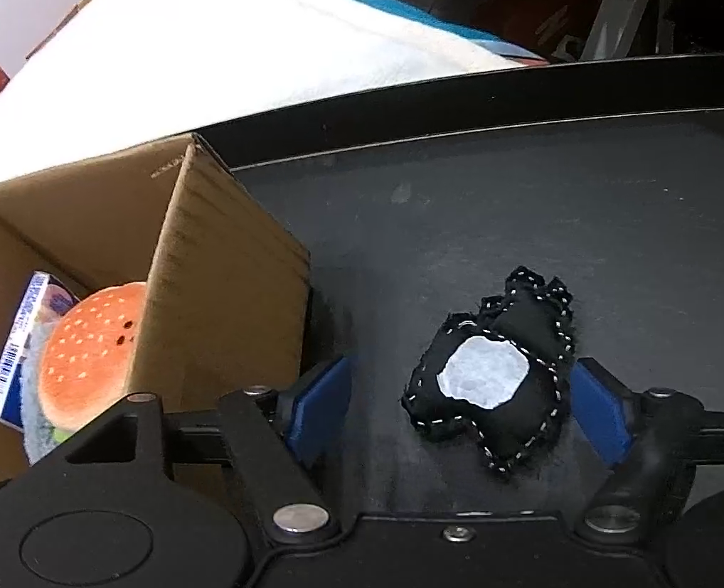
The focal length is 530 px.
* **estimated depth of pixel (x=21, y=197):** 7.9 inches
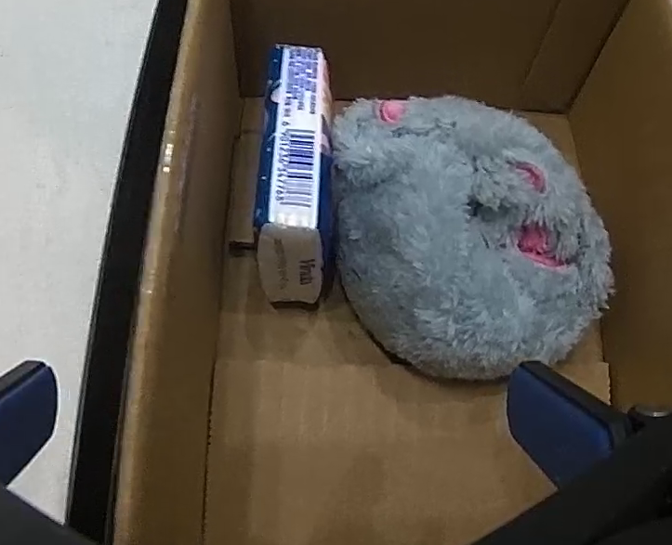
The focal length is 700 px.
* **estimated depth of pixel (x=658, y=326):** 8.0 inches
